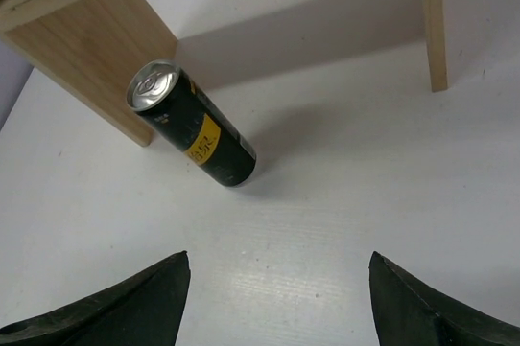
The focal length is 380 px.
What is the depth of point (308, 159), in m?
0.406
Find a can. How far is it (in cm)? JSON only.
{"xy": [164, 95], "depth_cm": 30.6}
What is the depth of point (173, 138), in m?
0.341
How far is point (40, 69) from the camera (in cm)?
39.6
